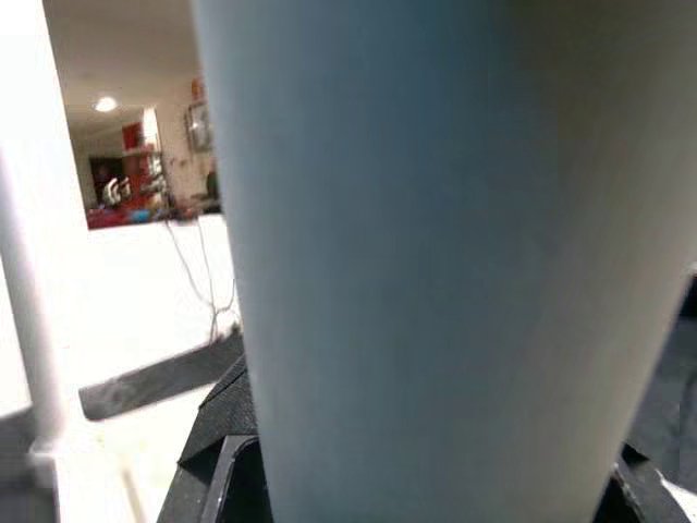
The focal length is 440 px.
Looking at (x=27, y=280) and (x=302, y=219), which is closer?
(x=302, y=219)

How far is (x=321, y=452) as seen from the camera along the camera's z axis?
55mm

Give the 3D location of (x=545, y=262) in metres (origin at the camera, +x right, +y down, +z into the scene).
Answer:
(0.019, 0.000, 0.042)

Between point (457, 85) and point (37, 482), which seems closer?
point (457, 85)

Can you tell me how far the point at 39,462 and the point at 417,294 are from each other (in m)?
0.497

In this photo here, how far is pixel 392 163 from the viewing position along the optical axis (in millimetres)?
40

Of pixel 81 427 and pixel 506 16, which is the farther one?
pixel 81 427

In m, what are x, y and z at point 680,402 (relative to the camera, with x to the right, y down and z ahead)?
(0.357, 0.156, 0.469)

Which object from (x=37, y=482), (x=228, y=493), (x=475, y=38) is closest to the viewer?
(x=475, y=38)

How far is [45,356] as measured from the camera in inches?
17.34

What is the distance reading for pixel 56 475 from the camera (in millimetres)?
385

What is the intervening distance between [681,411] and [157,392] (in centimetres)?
59.3

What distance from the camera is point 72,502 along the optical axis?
0.356 metres

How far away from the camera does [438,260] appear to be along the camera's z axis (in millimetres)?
42

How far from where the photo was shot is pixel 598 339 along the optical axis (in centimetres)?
4.6

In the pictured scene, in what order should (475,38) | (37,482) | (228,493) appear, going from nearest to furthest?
(475,38), (228,493), (37,482)

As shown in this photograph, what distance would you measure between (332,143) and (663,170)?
0.032m

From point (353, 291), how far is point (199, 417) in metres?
0.044

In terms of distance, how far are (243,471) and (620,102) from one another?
0.066 meters

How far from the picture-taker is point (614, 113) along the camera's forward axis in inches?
1.54

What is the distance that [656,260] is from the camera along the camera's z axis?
0.147 feet

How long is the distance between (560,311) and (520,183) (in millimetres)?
14

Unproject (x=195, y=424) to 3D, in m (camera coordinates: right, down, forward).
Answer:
(-0.026, 0.028, 0.072)
